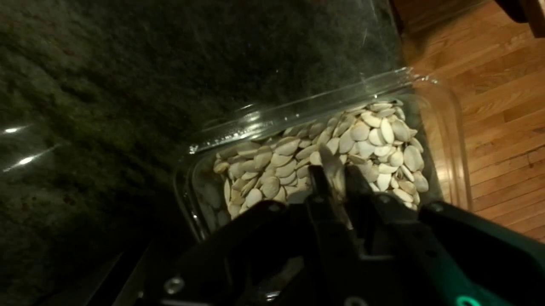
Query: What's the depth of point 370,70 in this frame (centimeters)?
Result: It's about 24.3 cm away.
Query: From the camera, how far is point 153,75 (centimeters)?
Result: I'd estimate 24.2 cm.
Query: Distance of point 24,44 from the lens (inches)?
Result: It's roughly 9.2 in from the lens.
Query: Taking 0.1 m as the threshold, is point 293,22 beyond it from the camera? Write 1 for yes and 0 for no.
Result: 1
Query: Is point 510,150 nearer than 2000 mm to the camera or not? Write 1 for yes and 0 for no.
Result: 1
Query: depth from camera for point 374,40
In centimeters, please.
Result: Looks like 23.6 cm.
